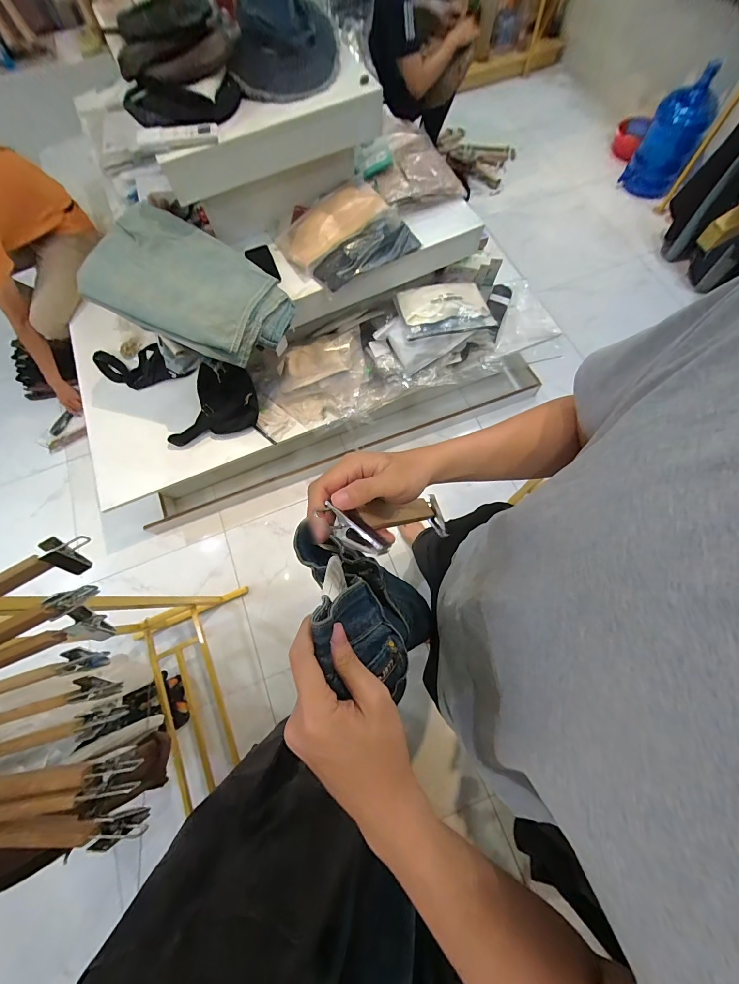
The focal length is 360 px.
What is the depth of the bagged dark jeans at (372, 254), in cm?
111.9
